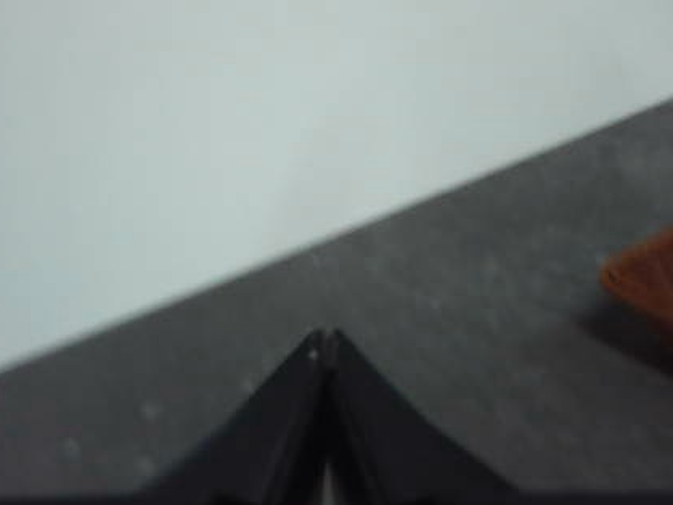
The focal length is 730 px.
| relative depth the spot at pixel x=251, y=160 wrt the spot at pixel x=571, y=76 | -147 mm |
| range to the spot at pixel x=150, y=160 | 746 mm |
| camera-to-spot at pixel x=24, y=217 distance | 712 mm |
